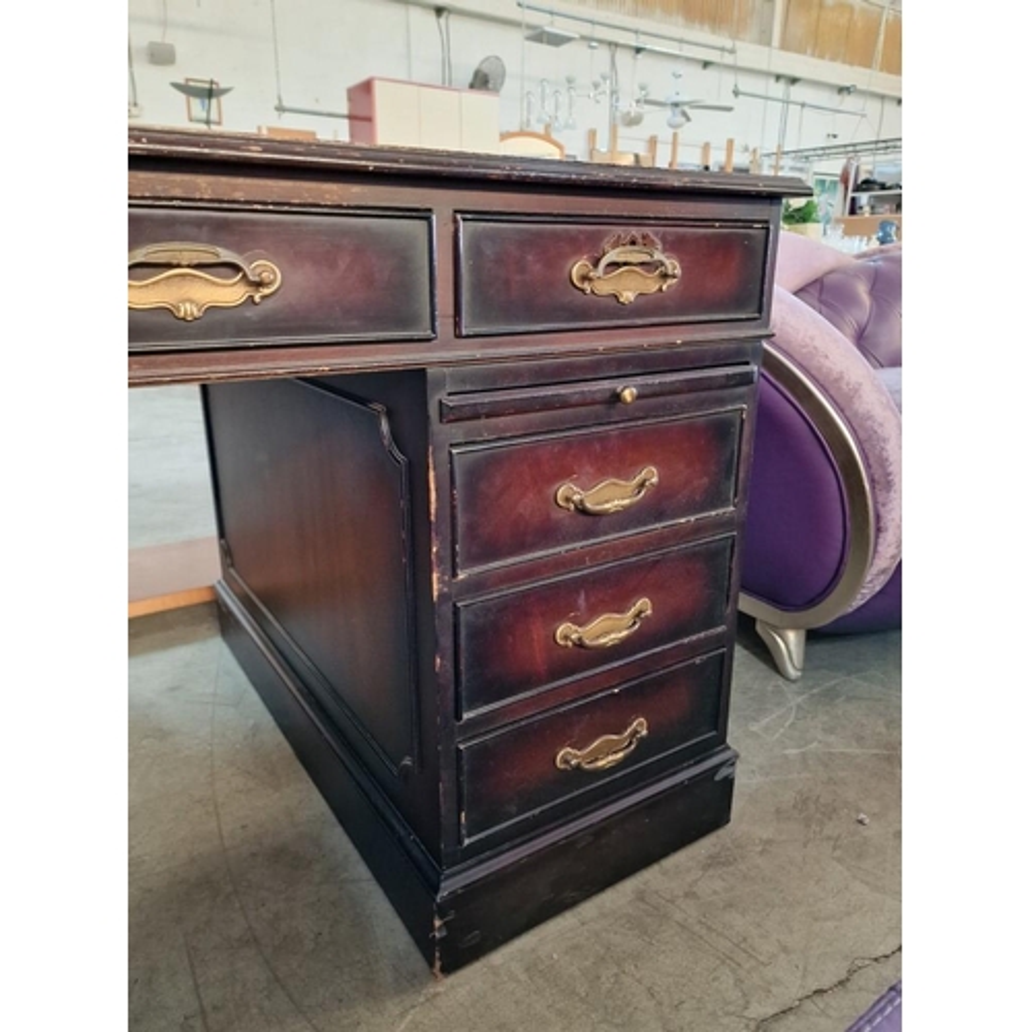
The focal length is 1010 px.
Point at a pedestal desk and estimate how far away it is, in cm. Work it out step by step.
Pixel: (469, 488)
Opposite edges: (376, 153), (581, 896)
Size in the image = sqrt((581 - 376)^2 + (896 - 153)^2) = 771 px
True size: about 84.8 cm
Depth = focal length * true size / size in the image = 1010 * 84.8 / 771 = 111.1 cm
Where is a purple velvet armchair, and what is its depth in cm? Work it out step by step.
Pixel: (826, 453)
Opposite edges: (793, 680), (843, 254)
Size in the image = sqrt((843 - 793)^2 + (680 - 254)^2) = 429 px
True size: about 64.9 cm
Depth = focal length * true size / size in the image = 1010 * 64.9 / 429 = 152.8 cm
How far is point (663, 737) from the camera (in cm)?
127.0
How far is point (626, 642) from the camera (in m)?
1.197
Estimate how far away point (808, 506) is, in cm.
153.9
